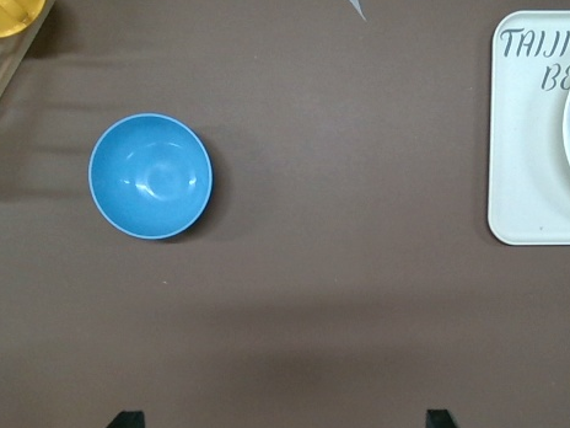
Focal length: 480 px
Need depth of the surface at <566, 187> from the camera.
The camera is 0.539 meters from the surface at <566, 187>.
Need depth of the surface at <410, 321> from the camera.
The camera is 0.559 meters from the surface at <410, 321>.
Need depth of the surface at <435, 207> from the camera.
The camera is 0.552 meters from the surface at <435, 207>.
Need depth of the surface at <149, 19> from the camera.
The camera is 0.571 meters from the surface at <149, 19>.
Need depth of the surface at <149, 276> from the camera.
The camera is 0.583 meters from the surface at <149, 276>.
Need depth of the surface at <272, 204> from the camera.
The camera is 0.567 meters from the surface at <272, 204>.
